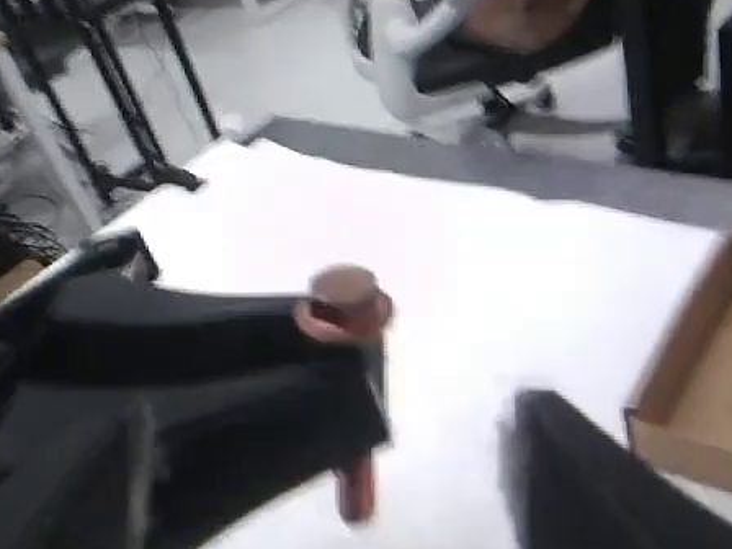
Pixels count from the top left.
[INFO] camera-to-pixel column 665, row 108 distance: 153 centimeters.
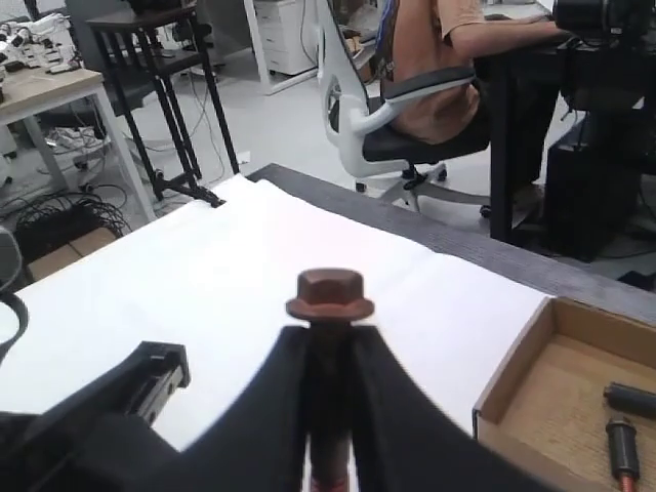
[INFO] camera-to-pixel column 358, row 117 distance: 150 centimeters.
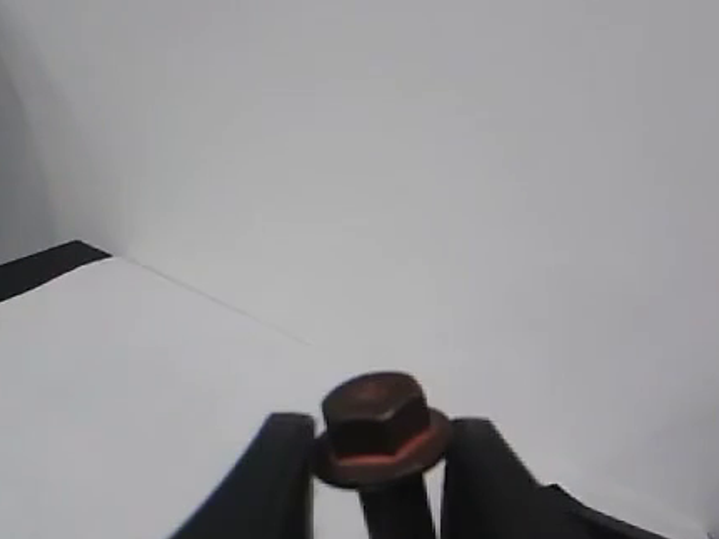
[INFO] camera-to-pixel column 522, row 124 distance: 61 centimeters.
